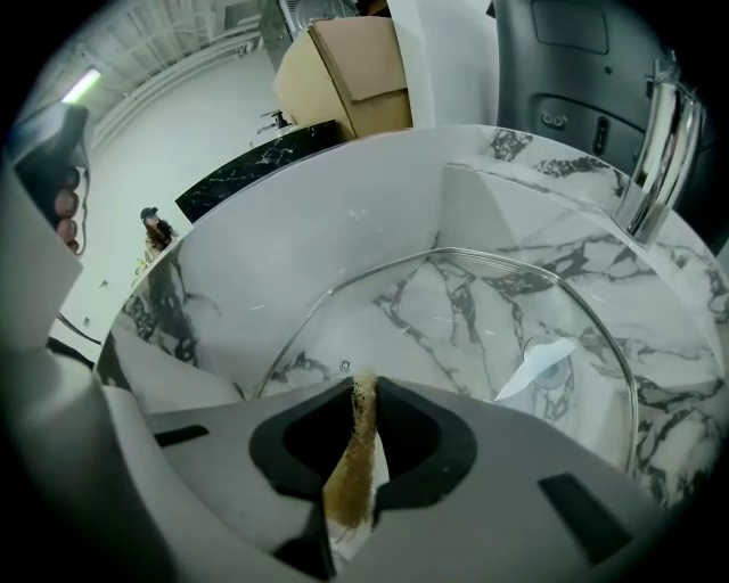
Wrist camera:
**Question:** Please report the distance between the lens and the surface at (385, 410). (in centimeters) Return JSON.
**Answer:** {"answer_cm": 8.6}

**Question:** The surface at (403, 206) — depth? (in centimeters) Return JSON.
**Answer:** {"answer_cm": 15.9}

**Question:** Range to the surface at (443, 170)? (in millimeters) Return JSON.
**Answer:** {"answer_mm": 156}

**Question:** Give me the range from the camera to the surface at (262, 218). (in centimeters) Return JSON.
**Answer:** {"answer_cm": 9.3}

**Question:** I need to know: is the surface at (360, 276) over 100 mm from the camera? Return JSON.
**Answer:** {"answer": true}

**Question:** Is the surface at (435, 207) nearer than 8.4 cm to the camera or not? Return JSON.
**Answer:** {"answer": false}

